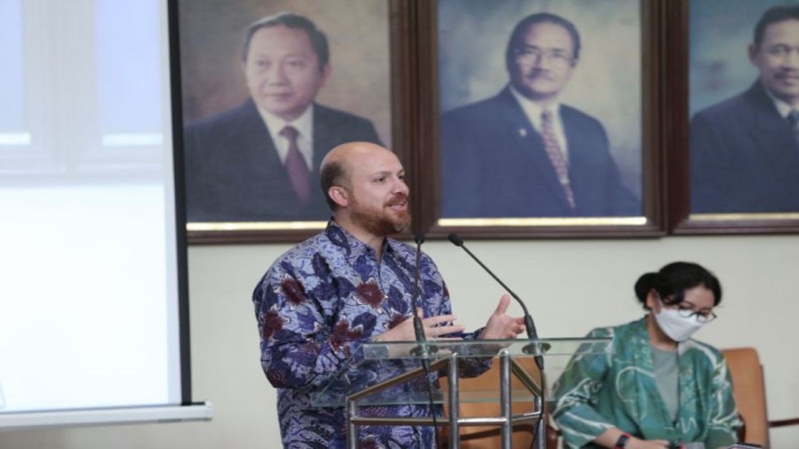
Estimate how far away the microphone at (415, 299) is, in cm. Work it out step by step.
Opposite edges: (417, 234), (419, 351)
Physical size across the view ≈ 25.1 cm
Size in the image = √((419 − 417)² + (351 − 234)²) = 117 px
Focal length ≈ 2610 px
Depth = focal length × physical size ÷ size in the image = 2610 × 25.1 ÷ 117 = 559.9 cm
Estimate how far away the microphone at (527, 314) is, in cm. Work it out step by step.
Opposite edges: (450, 233), (544, 367)
Physical size across the view ≈ 36.7 cm
Size in the image = √((544 − 450)² + (367 − 233)²) = 164 px
Depth = focal length × physical size ÷ size in the image = 2610 × 36.7 ÷ 164 = 584.1 cm
